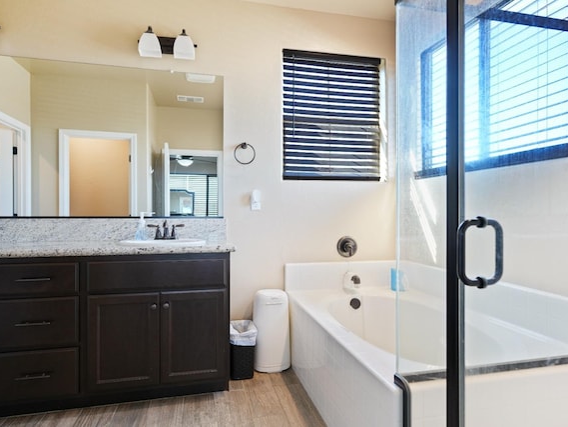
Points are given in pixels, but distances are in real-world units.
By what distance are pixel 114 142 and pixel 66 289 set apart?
3.41 feet

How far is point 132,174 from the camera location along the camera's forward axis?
2446 mm

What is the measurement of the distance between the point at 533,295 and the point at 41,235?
2.66 metres

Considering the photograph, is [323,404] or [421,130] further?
[323,404]

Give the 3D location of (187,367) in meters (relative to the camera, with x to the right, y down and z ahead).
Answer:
(-0.55, 0.87, 2.02)

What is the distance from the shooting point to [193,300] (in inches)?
79.7

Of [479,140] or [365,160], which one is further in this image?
[365,160]

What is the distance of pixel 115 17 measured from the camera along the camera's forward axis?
2.42 metres

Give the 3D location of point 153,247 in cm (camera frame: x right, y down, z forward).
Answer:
(-73, 19, 199)

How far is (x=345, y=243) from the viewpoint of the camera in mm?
2830

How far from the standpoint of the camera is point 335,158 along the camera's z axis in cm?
286

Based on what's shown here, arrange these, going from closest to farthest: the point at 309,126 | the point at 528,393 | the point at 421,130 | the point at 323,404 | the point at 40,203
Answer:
1. the point at 528,393
2. the point at 421,130
3. the point at 323,404
4. the point at 40,203
5. the point at 309,126

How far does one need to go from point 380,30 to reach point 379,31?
1cm

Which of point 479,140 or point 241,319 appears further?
point 241,319

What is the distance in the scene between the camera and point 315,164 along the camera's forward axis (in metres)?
2.81

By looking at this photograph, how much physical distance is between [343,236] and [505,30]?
5.93 feet

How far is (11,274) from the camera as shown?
181 cm

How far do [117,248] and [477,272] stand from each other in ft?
5.64

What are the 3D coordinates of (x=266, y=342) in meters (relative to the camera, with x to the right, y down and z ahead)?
(-0.12, 0.87, 2.42)

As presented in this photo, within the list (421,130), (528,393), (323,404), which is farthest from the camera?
(323,404)

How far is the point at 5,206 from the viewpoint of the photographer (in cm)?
227

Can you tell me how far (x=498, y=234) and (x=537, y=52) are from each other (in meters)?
0.63

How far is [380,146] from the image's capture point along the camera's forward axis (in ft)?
9.69
